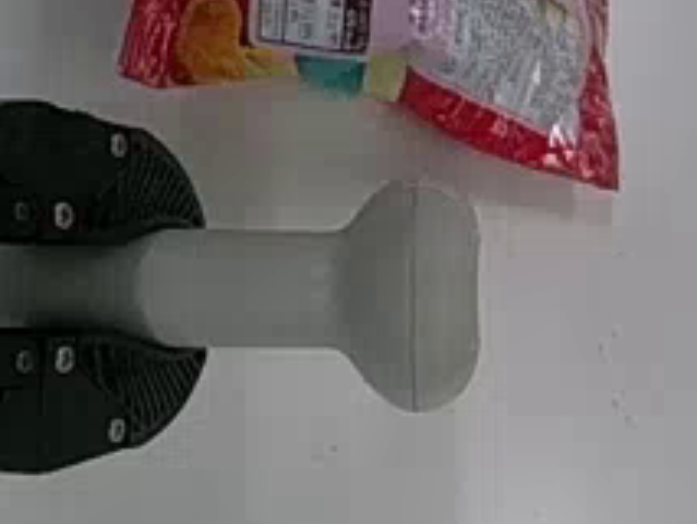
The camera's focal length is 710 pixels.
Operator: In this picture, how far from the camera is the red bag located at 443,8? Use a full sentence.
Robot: Seen from the camera, the red bag located at 443,8 lies at a depth of 27.9 centimetres.
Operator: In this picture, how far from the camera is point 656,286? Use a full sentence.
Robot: Seen from the camera, point 656,286 lies at a depth of 38.1 centimetres.
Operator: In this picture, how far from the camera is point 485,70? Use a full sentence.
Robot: Seen from the camera, point 485,70 lies at a depth of 30.0 centimetres.
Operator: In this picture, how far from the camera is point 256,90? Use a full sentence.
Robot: Seen from the camera, point 256,90 lies at a depth of 31.4 centimetres.
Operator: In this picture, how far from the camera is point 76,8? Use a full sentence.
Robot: Seen from the camera, point 76,8 lies at a depth of 29.2 centimetres.
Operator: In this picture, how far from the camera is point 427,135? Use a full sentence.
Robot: Seen from the camera, point 427,135 lies at a depth of 34.2 centimetres.
